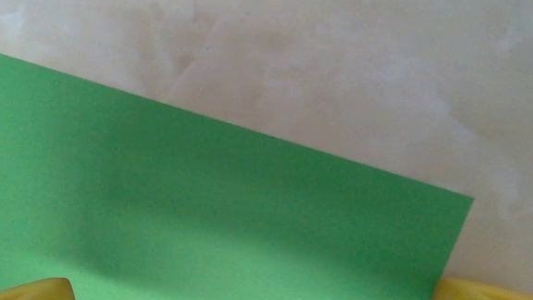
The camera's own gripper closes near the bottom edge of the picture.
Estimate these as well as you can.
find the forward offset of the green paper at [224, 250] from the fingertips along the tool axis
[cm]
1.1cm
